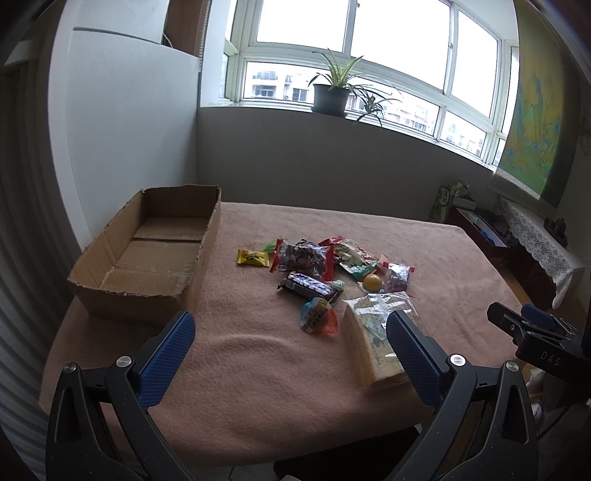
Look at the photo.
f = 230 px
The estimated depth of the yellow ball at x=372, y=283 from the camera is 30.5cm.
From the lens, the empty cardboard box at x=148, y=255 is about 30.1cm away.
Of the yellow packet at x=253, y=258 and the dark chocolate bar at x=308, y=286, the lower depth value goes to the dark chocolate bar.
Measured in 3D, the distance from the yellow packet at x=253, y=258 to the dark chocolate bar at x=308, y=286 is 9.6cm.
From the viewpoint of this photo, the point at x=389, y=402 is 17.5cm away.
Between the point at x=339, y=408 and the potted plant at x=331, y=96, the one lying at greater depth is the potted plant at x=331, y=96.
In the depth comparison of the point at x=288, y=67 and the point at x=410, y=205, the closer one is the point at x=410, y=205.
